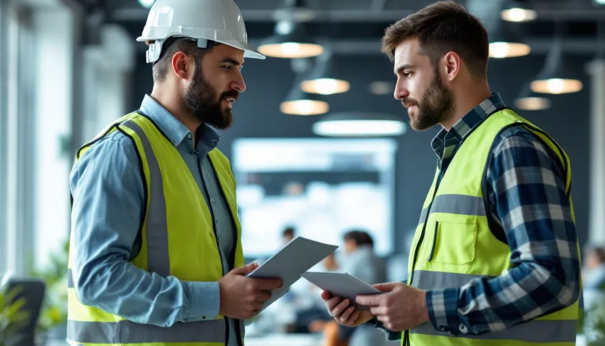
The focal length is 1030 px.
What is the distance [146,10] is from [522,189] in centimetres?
957

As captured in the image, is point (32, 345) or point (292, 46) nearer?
point (32, 345)

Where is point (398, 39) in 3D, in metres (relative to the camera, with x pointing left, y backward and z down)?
(-0.25, -2.66, -0.34)

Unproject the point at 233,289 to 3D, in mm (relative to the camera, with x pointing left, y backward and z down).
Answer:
(149, -2230, 253)

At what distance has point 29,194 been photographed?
9920 millimetres

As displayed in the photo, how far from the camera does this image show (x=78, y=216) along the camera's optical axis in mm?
2295

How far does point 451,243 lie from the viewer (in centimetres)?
235

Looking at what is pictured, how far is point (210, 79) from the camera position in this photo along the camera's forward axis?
2667 millimetres

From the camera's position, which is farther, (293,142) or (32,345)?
(293,142)

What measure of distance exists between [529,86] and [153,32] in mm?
8775

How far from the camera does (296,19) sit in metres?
7.67

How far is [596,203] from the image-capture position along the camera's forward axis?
13651 millimetres

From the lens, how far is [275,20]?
1233 cm

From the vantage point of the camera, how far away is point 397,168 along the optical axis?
13674 millimetres

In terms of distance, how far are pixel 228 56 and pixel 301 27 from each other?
487cm

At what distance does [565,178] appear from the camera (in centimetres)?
237

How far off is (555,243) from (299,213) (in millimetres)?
11313

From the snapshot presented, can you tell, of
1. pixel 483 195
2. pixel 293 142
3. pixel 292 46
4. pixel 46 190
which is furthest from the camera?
pixel 293 142

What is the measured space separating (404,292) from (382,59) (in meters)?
11.8

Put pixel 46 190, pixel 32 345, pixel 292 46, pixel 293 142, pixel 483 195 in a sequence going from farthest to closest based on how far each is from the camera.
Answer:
pixel 293 142 → pixel 46 190 → pixel 292 46 → pixel 32 345 → pixel 483 195

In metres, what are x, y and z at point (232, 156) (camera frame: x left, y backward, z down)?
(0.93, -13.68, -0.22)

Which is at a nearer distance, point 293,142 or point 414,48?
point 414,48

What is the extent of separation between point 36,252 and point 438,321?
8.31 m
